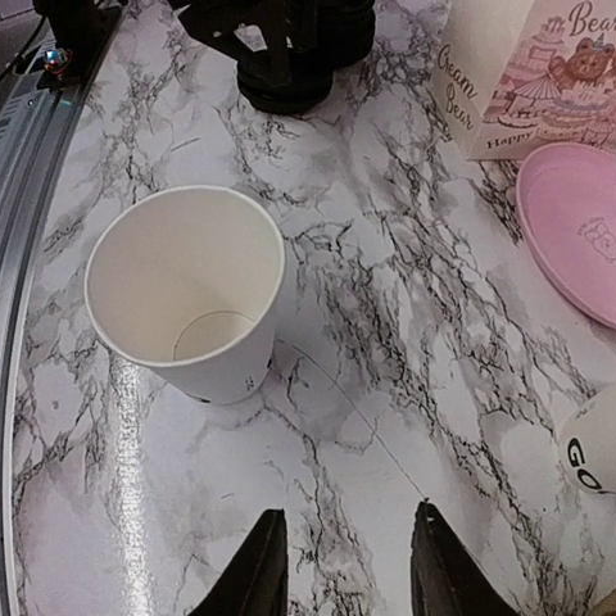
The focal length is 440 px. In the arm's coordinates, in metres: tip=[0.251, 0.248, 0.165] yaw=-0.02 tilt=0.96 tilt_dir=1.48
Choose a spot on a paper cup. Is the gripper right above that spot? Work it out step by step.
Paper cup: pixel (182, 281)
Going straight down, the gripper lands at: (320, 527)
Offset right in the image ≈ -0.083 m
Offset up in the image ≈ 0.127 m
Image right, in the arm's axes = (cos(yaw), sin(yaw)) = (cos(-0.02), sin(-0.02)) = (1.000, -0.020)
Image up, in the arm's axes = (-sin(yaw), cos(yaw)) = (0.020, 1.000)
Move = offset right * image right + offset up * image up = -0.083 * (1.000, -0.020) + 0.127 * (0.020, 1.000) = (-0.080, 0.129) m
Target = tip + move = (0.251, 0.248) + (-0.080, 0.129) = (0.171, 0.377) m
Distance to move = sqrt((-0.080)^2 + 0.129^2) = 0.152 m
Lined up (within 0.02 m)? 0.152 >= 0.02, so no
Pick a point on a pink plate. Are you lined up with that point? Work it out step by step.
Pink plate: pixel (607, 238)
Going straight down, the gripper lands at: (320, 527)
Offset right in the image ≈ 0.248 m
Offset up in the image ≈ 0.215 m
Image right, in the arm's axes = (cos(yaw), sin(yaw)) = (cos(-0.02), sin(-0.02)) = (1.000, -0.020)
Image up, in the arm's axes = (-sin(yaw), cos(yaw)) = (0.020, 1.000)
Move = offset right * image right + offset up * image up = 0.248 * (1.000, -0.020) + 0.215 * (0.020, 1.000) = (0.252, 0.210) m
Target = tip + move = (0.251, 0.248) + (0.252, 0.210) = (0.503, 0.458) m
Distance to move = sqrt(0.252^2 + 0.210^2) = 0.328 m
Lined up (within 0.02 m)? 0.328 >= 0.02, so no
